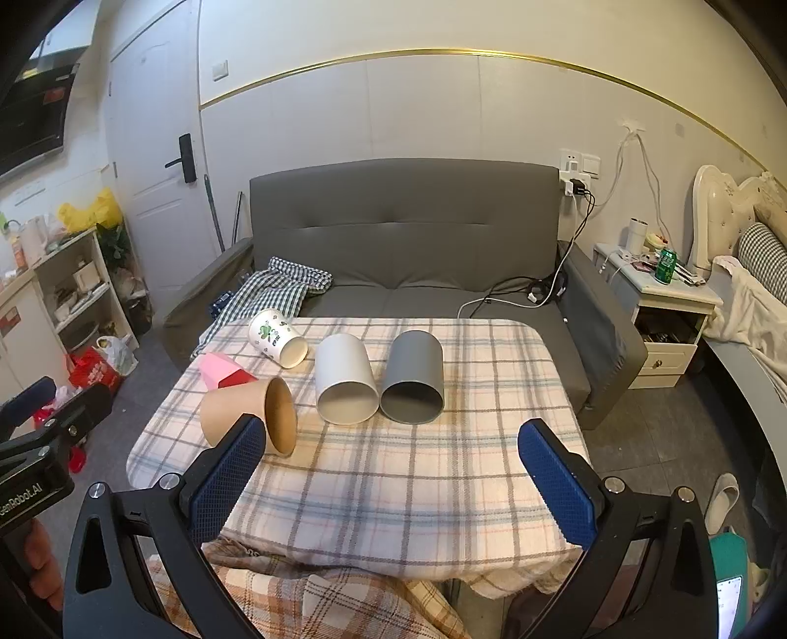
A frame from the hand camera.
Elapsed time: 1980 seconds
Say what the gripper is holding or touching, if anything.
Nothing; the jaws are open and empty.
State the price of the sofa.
Can't tell from the photo.
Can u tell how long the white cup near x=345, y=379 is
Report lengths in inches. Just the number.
4
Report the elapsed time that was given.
The elapsed time given is 1980 seconds.
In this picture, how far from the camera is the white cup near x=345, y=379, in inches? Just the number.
12
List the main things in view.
There is a table with a plaid cloth, several cups or cylindrical containers, a grey sofa, a door, a shelf, a nightstand with a green can, and part of a bed.
